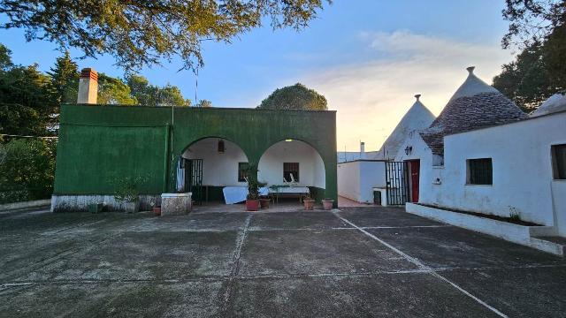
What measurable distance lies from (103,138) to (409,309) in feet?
39.6

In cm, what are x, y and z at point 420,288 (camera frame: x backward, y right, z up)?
(-368, 192, -181)

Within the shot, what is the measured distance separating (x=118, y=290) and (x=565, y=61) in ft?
28.0

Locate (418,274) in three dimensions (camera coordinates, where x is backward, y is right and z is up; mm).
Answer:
(-4203, 2160, -1836)

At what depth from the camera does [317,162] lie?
13445mm

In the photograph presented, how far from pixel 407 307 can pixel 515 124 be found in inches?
251

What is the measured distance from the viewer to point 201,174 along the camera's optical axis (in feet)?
45.8

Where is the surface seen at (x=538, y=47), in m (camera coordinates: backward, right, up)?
(-5.71, 5.51, 2.42)

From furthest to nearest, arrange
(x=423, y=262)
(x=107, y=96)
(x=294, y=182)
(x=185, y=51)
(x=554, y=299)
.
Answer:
(x=107, y=96), (x=294, y=182), (x=185, y=51), (x=423, y=262), (x=554, y=299)

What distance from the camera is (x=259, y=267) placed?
4.50 metres

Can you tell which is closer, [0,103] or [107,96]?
[0,103]

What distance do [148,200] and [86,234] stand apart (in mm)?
3989

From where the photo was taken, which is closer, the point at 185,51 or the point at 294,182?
the point at 185,51

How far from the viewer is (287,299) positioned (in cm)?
337

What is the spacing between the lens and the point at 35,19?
585cm

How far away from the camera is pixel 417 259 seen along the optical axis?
493cm

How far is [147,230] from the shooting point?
7250 millimetres

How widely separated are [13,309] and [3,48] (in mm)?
29337

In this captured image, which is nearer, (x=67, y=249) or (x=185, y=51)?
(x=67, y=249)

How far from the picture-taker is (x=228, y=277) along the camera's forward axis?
13.2 feet

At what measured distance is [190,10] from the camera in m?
6.10

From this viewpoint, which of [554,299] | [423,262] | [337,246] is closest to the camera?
[554,299]

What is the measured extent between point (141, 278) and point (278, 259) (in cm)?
226
